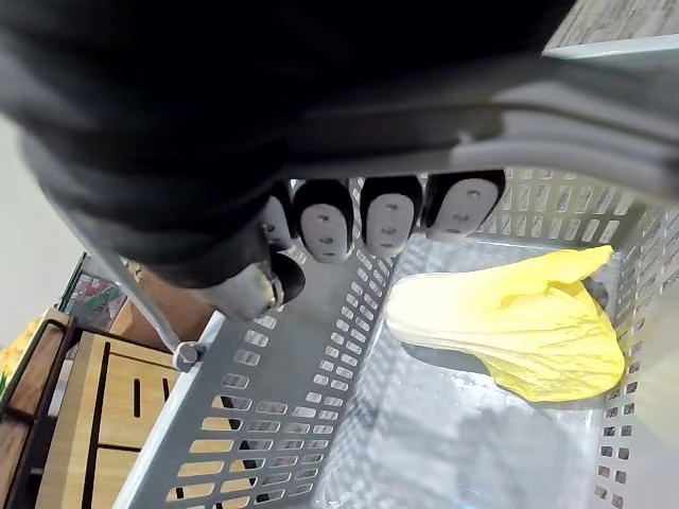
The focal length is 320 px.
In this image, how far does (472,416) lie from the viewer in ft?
0.895

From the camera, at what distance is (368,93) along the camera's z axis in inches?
2.18

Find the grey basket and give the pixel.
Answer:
(286, 391)

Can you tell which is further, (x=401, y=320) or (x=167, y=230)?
(x=401, y=320)

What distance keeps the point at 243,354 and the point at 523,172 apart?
0.766 ft

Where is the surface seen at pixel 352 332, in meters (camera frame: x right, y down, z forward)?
(0.021, 0.063, 0.306)

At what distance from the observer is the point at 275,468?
0.245 metres

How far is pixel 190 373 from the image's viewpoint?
0.165 metres

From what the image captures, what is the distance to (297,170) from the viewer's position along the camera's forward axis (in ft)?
0.223

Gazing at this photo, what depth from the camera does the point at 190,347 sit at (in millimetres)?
162

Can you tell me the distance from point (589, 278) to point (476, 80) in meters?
0.277

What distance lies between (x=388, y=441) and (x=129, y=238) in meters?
0.300

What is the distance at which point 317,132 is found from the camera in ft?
0.199

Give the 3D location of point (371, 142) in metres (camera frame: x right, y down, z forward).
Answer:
(0.008, -0.024, 0.062)

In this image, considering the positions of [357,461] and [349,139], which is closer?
[349,139]

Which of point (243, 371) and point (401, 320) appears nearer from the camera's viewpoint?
point (243, 371)

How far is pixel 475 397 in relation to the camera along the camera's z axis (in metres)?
0.276

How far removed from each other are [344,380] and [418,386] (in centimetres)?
7.0
